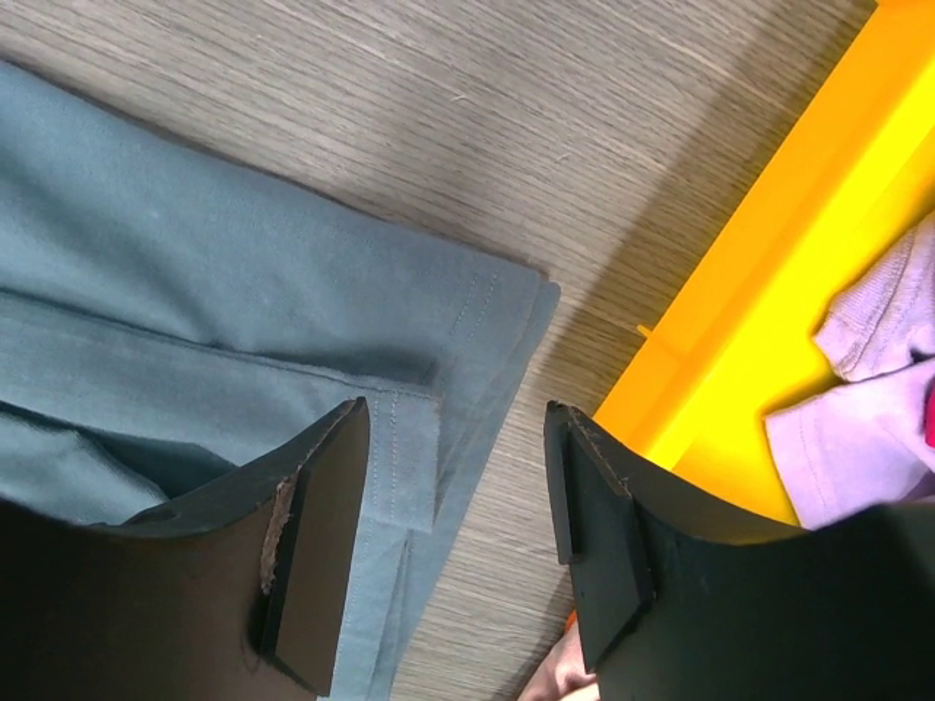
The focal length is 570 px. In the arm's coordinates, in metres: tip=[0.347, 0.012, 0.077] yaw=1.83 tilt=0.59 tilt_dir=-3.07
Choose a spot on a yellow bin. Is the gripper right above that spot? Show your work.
Yellow bin: at (732, 357)
Going straight down, the gripper lands at: (441, 351)
Gap right in the picture ≈ 0.073 m
Gap up in the picture ≈ 0.015 m
Picture right, in the arm's axes = (cos(yaw), sin(yaw)) = (cos(1.83), sin(1.83)) = (-0.256, 0.967)
Picture up, in the arm's axes = (-sin(yaw), cos(yaw)) = (-0.967, -0.256)
Move = gap right × picture right + gap up × picture up = 0.073 × (-0.256, 0.967) + 0.015 × (-0.967, -0.256) = (-0.033, 0.067) m
New position = tip + move = (0.347, 0.012) + (-0.033, 0.067) = (0.314, 0.079) m
Length of the move = √((-0.033)² + 0.067²) = 0.075 m
Lined up (within 0.02 m)? 0.075 ≥ 0.02, so no
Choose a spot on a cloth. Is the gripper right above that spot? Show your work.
Cloth: at (196, 305)
Going straight down, the gripper lands at: (441, 351)
Gap right in the picture ≈ -0.083 m
Gap up in the picture ≈ 0.018 m
Picture right, in the arm's axes = (cos(yaw), sin(yaw)) = (cos(1.83), sin(1.83)) = (-0.256, 0.967)
Picture up, in the arm's axes = (-sin(yaw), cos(yaw)) = (-0.967, -0.256)
Move = gap right × picture right + gap up × picture up = -0.083 × (-0.256, 0.967) + 0.018 × (-0.967, -0.256) = (0.004, -0.085) m
New position = tip + move = (0.347, 0.012) + (0.004, -0.085) = (0.351, -0.073) m
Length of the move = √(0.004² + (-0.085)²) = 0.085 m
Lined up (within 0.02 m)? 0.085 ≥ 0.02, so no
